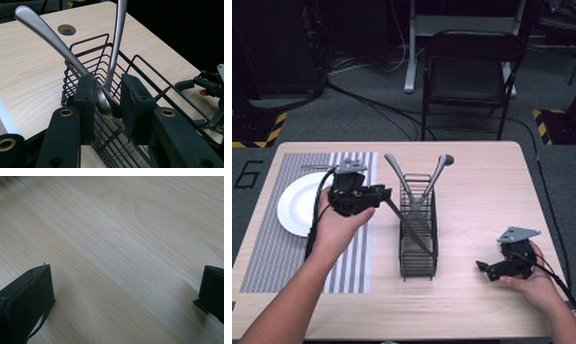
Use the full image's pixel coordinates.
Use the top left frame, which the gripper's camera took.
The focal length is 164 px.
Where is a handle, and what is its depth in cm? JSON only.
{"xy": [44, 29], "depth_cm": 17.1}
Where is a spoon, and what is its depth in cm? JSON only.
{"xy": [117, 38], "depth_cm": 22.2}
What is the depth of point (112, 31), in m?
0.479
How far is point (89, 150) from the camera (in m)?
0.268
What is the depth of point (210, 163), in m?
0.047
